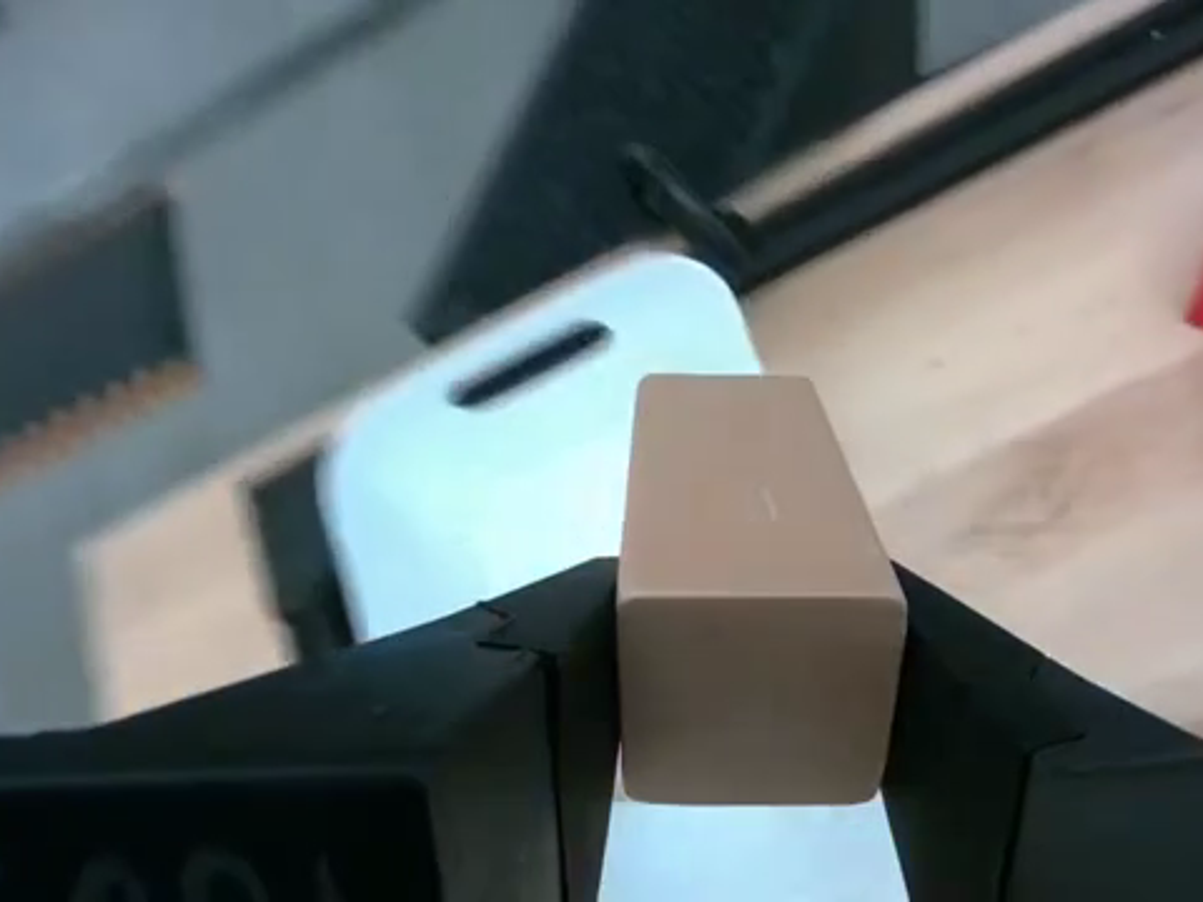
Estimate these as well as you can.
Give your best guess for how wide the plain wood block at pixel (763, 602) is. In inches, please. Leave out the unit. 1.1
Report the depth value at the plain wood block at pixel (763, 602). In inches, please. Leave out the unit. 3.1
